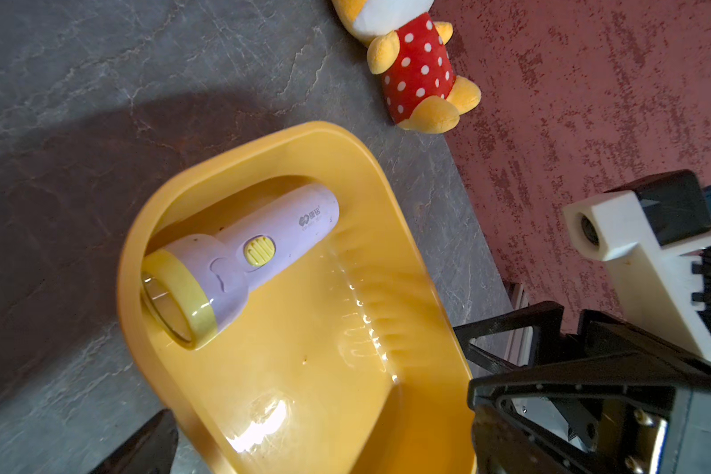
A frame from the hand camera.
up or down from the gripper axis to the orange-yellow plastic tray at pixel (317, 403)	down
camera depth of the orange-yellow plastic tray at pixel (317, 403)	8.2 inches
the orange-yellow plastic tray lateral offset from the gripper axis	0.2 inches to the left
